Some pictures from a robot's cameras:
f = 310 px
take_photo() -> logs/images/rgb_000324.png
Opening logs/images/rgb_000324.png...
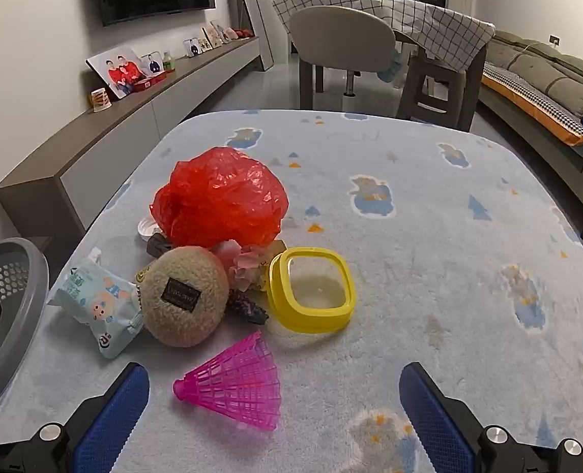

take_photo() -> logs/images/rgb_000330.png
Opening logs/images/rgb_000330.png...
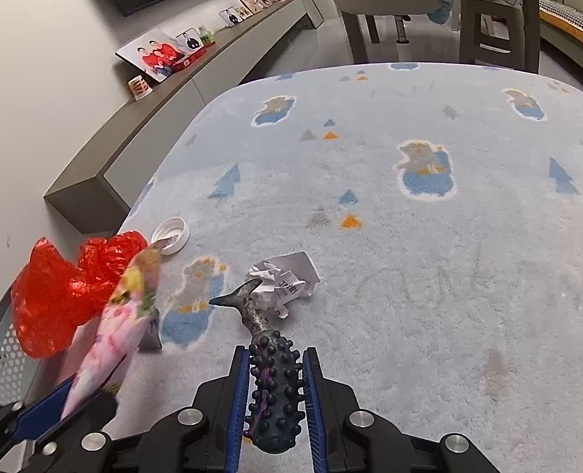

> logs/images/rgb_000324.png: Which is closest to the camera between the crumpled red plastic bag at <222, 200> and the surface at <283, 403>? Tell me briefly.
The surface at <283, 403> is nearer.
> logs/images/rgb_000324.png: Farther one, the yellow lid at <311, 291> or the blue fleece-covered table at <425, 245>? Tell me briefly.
That's the blue fleece-covered table.
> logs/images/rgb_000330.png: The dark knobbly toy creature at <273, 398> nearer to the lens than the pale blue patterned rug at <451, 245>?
Yes.
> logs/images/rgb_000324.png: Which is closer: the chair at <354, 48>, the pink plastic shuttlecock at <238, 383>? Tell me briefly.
Going with the pink plastic shuttlecock.
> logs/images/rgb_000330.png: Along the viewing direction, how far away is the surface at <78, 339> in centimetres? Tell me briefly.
25.0 centimeters.
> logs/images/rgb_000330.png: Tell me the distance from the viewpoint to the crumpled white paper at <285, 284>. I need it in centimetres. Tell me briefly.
19.8 centimeters, roughly.
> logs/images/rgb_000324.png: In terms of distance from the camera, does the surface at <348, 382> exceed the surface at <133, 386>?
Yes.
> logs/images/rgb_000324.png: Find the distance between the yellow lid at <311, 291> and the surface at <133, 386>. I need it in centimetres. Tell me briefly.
Looks like 18.8 centimeters.
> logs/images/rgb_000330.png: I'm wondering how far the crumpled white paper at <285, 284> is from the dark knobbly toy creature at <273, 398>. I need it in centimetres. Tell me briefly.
Estimated: 10.2 centimeters.
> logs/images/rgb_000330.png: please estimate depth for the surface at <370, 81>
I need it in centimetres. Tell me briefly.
The depth is 41.1 centimeters.
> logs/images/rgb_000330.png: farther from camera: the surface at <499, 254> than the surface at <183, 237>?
No.
